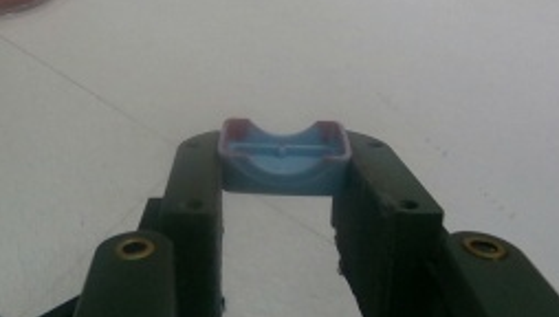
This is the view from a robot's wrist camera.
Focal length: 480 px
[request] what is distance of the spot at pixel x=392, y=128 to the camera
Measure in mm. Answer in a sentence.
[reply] It's roughly 212 millimeters from the lens.
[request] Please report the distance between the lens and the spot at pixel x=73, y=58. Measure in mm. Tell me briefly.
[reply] Somewhere near 201 millimeters.
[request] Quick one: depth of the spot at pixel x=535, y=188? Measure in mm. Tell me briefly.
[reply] 204 millimeters, roughly.
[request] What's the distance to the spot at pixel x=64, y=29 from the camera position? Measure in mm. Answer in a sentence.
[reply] It's 212 millimeters away.
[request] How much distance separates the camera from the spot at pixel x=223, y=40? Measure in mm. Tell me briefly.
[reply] Somewhere near 229 millimeters.
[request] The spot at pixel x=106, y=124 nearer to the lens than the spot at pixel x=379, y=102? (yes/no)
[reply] Yes.
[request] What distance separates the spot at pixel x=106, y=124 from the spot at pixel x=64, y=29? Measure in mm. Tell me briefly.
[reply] Approximately 65 millimeters.
